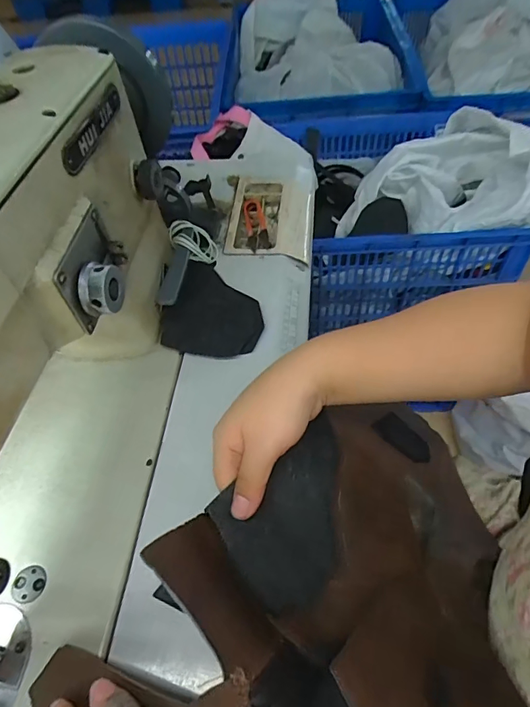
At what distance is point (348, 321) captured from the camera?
0.910 meters

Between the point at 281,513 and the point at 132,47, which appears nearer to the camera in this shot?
the point at 281,513

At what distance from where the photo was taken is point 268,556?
0.310m

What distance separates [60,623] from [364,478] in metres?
0.246

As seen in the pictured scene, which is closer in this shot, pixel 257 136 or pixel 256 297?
pixel 256 297

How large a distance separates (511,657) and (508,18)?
66.45 inches

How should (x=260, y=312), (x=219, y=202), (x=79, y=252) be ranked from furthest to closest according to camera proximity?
(x=219, y=202), (x=260, y=312), (x=79, y=252)

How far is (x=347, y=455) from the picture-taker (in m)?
0.357

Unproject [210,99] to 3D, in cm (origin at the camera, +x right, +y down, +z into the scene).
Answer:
(-18.9, -88.2, 156.1)

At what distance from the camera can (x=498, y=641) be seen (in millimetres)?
318

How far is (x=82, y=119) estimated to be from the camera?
12.65 inches

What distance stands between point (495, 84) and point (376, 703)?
1520mm

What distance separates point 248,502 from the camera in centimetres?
31.4

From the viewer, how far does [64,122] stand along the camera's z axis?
30.3 cm

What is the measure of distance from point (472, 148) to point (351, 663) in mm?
833

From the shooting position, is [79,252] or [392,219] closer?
[79,252]

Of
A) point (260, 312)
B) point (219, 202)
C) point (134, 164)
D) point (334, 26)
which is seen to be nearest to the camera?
point (134, 164)

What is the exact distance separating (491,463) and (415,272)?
1.635 feet

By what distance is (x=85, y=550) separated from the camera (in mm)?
352

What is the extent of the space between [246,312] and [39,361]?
0.215 metres

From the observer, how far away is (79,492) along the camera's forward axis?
376 millimetres

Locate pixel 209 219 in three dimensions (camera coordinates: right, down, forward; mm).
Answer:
(-69, -165, 554)

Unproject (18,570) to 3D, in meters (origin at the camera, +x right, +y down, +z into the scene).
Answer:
(-0.189, 0.166, 0.344)
